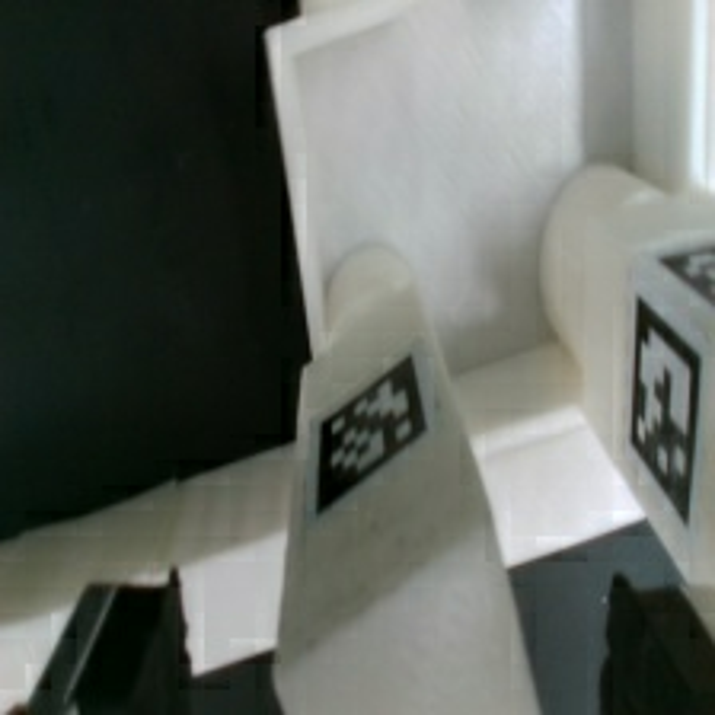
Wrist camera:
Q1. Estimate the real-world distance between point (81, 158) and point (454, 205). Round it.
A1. About 11 cm.

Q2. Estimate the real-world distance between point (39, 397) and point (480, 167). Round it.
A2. About 14 cm.

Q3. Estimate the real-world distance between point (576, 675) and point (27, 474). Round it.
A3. About 19 cm.

